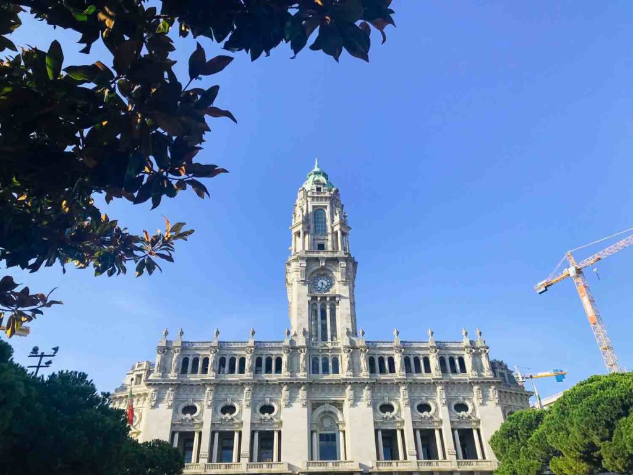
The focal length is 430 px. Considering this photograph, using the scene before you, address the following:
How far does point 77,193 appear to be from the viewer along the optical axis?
516cm

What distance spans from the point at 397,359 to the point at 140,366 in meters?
35.1

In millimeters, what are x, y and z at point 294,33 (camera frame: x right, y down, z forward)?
(-224, -2083, 4434)

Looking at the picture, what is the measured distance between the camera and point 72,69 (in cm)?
384

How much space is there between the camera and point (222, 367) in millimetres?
55344

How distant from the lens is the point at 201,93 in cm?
445

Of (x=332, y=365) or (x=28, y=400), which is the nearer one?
(x=28, y=400)

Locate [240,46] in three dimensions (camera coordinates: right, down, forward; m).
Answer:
(-0.80, -2.01, 4.57)

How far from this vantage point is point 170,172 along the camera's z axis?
5254 millimetres

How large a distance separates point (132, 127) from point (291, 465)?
5152cm

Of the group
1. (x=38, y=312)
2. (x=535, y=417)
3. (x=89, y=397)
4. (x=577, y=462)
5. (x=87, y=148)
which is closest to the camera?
(x=87, y=148)

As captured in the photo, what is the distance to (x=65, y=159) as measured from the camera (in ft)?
15.6

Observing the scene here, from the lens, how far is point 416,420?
5238 cm

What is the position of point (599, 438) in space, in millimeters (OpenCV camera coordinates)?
(20929, 14845, 32188)

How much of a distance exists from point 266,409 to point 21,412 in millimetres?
36271

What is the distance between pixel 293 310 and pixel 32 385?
40201 mm

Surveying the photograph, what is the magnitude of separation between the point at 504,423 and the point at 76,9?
54.6 meters

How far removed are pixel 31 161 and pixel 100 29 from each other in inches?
65.9

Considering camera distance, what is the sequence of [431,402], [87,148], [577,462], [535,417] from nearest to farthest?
[87,148], [577,462], [535,417], [431,402]

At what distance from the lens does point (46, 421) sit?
21.4 metres

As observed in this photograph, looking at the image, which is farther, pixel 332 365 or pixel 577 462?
pixel 332 365

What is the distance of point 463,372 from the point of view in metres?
56.7

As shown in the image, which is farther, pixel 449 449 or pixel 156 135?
pixel 449 449
